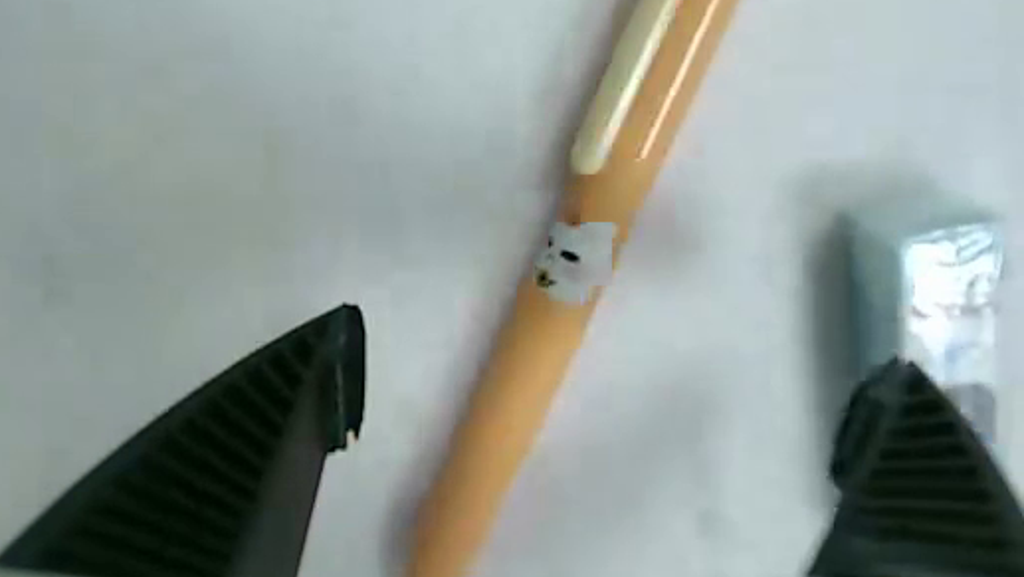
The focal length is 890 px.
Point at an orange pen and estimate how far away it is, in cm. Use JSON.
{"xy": [626, 169], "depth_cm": 14.8}
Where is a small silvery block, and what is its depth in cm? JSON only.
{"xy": [925, 282], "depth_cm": 14.8}
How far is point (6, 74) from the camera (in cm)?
14.7
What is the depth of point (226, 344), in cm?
16.3
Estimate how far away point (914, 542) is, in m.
0.09
